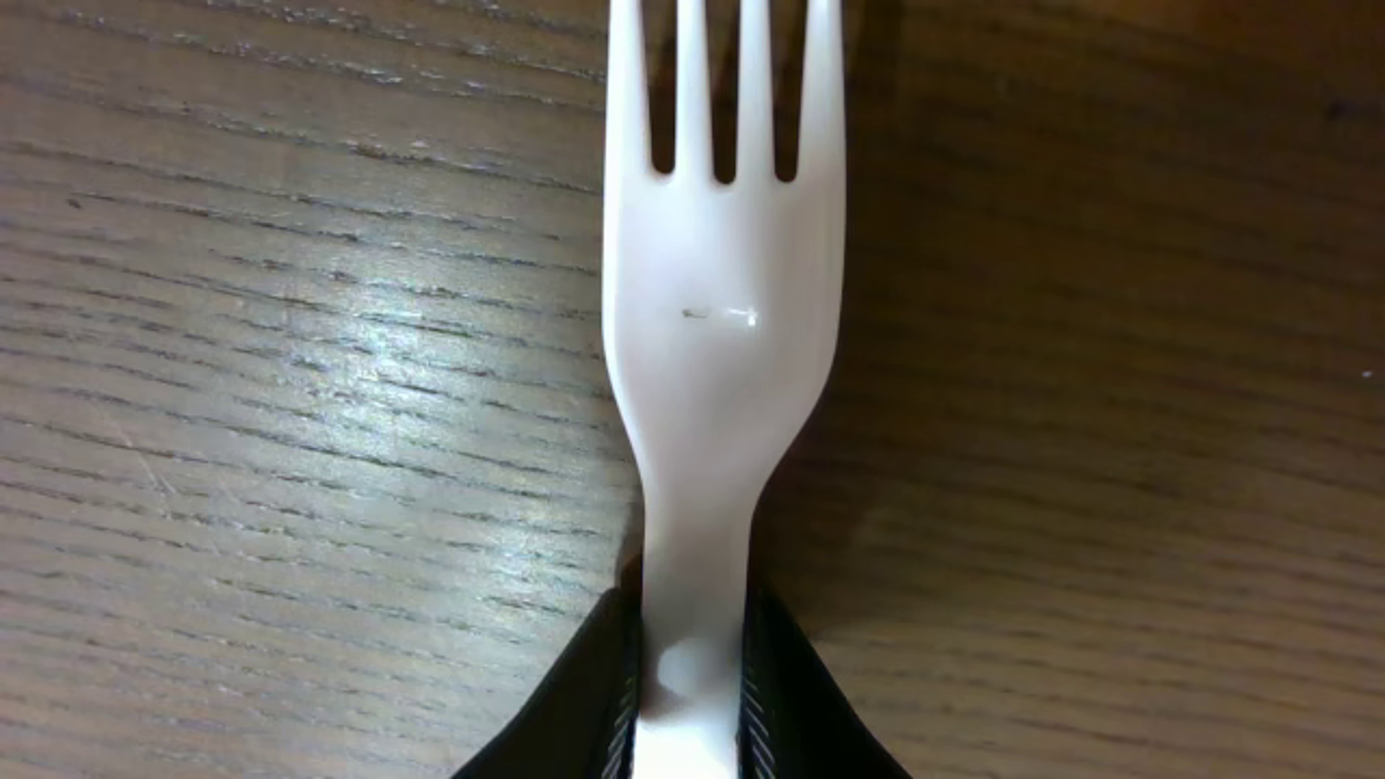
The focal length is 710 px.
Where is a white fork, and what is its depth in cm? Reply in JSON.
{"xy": [723, 249], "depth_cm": 7.4}
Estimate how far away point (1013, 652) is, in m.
0.10
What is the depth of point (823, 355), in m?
0.08
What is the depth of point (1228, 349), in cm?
7.7
